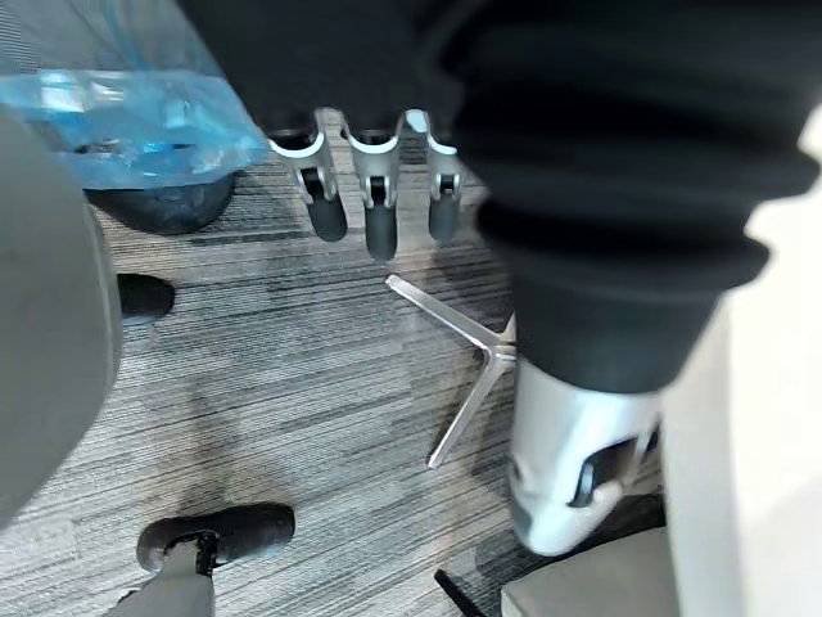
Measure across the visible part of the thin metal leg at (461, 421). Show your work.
Real span ≈ 21.6 cm
Edges: (436, 466), (498, 360)
Apparent span = √((498 − 436)² + (466 − 360)²) = 123 px
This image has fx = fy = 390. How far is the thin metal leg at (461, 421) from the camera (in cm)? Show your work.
Depth = focal length × real span ÷ apparent span = 390 × 21.6 ÷ 123 = 68.5 cm
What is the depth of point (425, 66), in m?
0.061
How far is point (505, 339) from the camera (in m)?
0.702
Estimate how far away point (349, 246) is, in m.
0.644
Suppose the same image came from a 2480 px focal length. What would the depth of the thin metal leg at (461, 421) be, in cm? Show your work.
Depth = focal length × real span ÷ apparent span = 2480 × 21.6 ÷ 123 = 435.5 cm
